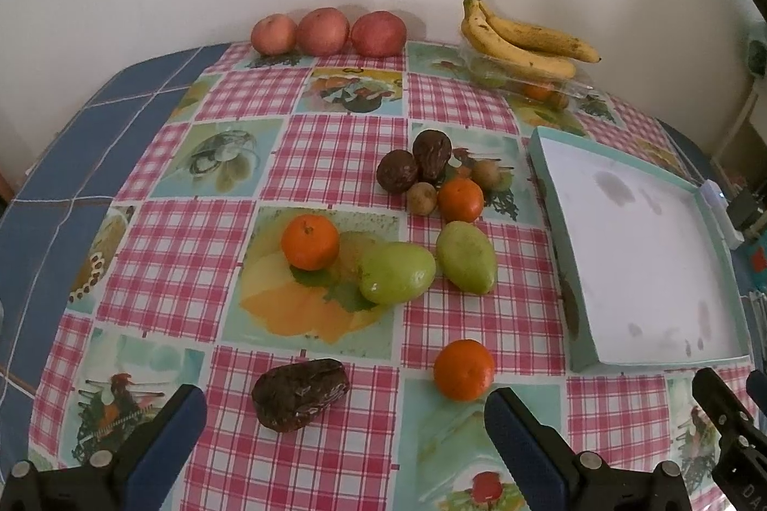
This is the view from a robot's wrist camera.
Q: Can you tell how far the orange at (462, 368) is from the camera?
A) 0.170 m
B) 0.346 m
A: A
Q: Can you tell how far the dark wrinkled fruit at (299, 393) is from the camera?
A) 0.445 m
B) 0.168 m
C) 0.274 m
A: B
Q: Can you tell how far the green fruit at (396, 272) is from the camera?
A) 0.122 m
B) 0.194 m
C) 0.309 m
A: B
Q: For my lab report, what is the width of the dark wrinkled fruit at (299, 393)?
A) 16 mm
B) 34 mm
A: B
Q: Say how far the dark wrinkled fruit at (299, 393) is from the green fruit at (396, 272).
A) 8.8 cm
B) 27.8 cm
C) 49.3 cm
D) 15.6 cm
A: A
